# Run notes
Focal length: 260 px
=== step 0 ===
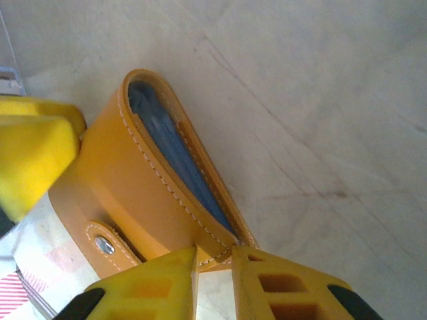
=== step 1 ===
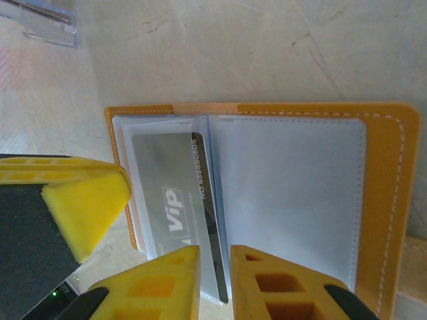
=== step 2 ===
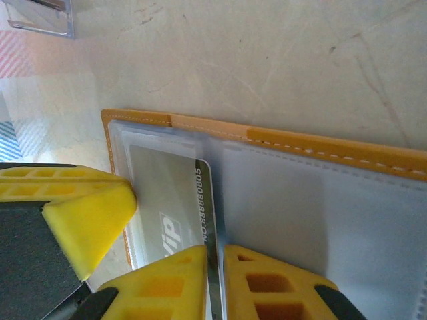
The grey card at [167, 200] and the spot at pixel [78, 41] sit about 11.9 cm from each other.
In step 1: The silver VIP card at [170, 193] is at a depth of 13.8 cm.
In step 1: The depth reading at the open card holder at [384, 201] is 8.2 cm.
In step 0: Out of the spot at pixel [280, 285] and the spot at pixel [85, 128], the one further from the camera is the spot at pixel [85, 128].
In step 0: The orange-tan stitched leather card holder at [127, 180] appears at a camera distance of 8.8 cm.
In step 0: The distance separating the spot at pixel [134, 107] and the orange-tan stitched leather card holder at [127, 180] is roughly 2.5 cm.
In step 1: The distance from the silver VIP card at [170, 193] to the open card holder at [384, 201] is 9.4 cm.
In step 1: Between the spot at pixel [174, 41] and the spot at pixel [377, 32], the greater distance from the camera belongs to the spot at pixel [174, 41].
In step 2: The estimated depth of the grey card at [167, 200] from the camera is 11.3 cm.
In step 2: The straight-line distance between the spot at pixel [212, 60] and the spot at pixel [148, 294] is 7.2 cm.
